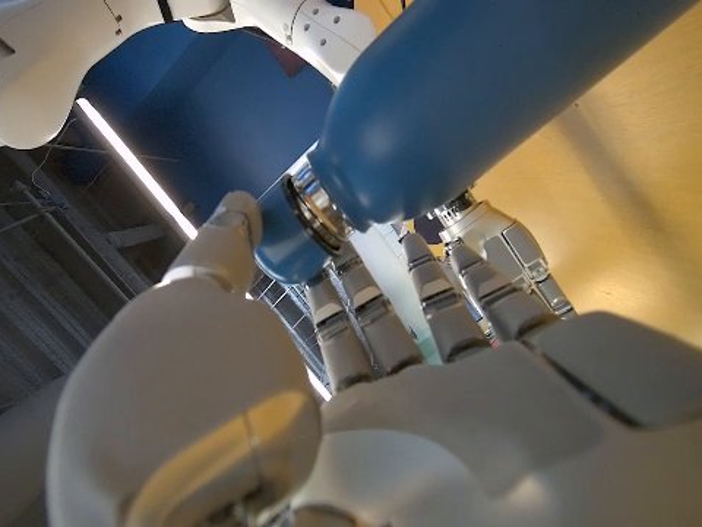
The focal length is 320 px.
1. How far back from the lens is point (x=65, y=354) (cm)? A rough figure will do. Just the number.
230
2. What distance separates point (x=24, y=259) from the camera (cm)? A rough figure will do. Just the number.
239
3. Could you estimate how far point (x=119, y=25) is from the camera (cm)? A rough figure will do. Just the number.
40
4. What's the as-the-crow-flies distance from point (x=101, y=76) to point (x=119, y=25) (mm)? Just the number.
3762
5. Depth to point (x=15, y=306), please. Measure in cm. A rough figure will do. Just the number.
218
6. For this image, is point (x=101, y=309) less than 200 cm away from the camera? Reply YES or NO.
NO
